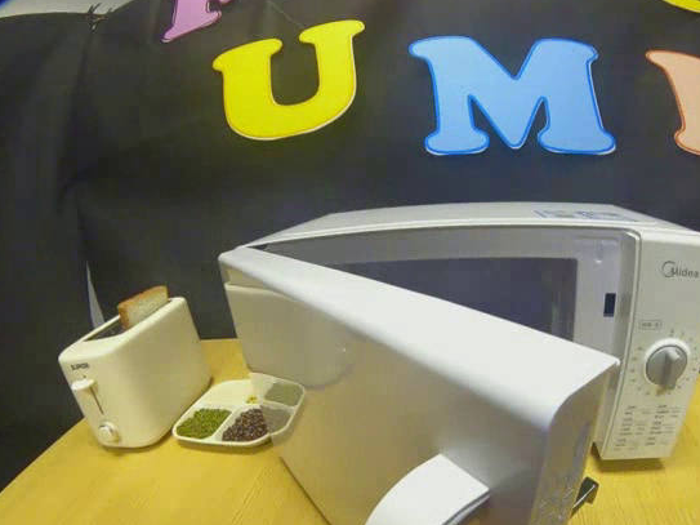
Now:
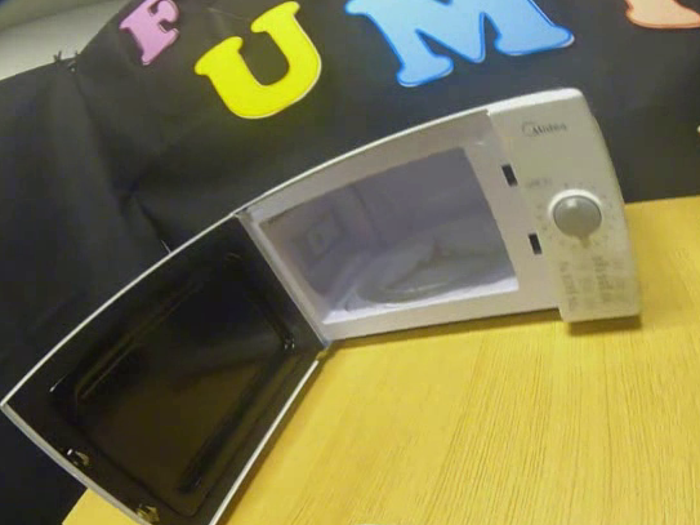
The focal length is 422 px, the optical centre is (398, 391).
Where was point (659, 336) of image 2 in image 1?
[679, 477]
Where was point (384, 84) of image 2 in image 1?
[408, 143]
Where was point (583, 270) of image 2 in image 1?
[644, 414]
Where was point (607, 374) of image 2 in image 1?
[646, 515]
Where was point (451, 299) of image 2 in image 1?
hidden
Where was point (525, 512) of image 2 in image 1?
out of view
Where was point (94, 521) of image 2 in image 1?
out of view
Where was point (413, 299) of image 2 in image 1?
hidden
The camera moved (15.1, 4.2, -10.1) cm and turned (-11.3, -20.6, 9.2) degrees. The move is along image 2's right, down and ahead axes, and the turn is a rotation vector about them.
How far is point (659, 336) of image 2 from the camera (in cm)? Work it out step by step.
Same point in image 1: (679, 477)
Lens distortion: too large to triangulate
Depth by eye ~ 32.9 cm
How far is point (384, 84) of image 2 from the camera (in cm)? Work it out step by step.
Same point in image 1: (408, 143)
Lens distortion: too large to triangulate
Depth by eye ~ 57.3 cm
